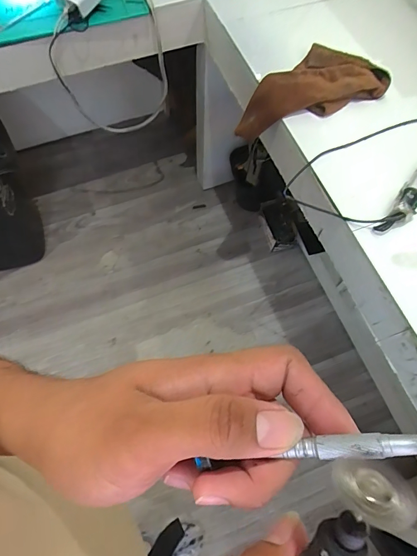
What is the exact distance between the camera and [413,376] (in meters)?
0.61

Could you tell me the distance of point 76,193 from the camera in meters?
1.56

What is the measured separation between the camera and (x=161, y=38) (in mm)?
892

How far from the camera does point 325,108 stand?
726 mm

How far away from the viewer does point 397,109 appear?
76.0 centimetres

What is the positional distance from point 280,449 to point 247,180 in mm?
1287

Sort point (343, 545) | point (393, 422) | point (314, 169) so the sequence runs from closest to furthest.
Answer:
point (343, 545) < point (314, 169) < point (393, 422)

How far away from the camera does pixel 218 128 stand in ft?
4.17

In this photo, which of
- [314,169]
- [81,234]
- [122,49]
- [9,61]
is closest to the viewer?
[314,169]

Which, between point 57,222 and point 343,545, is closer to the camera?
point 343,545

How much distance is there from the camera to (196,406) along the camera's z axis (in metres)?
0.14

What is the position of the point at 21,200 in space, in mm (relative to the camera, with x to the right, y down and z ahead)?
(-761, -314, 1491)

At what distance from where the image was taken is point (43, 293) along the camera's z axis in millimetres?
1448

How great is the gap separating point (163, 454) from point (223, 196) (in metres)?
1.46

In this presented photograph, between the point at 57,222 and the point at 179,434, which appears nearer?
the point at 179,434

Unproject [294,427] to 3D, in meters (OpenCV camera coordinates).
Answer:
(0.035, 0.061, 0.150)

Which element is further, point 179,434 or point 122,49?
point 122,49

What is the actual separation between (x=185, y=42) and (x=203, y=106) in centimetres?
25.8

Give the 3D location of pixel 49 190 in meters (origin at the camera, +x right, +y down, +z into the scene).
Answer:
(-0.687, -0.380, 1.586)

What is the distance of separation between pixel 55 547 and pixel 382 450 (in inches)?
7.54

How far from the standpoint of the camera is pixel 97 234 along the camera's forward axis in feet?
5.00

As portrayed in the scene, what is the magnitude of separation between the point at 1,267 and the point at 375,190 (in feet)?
4.56

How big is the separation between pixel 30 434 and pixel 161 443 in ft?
0.23
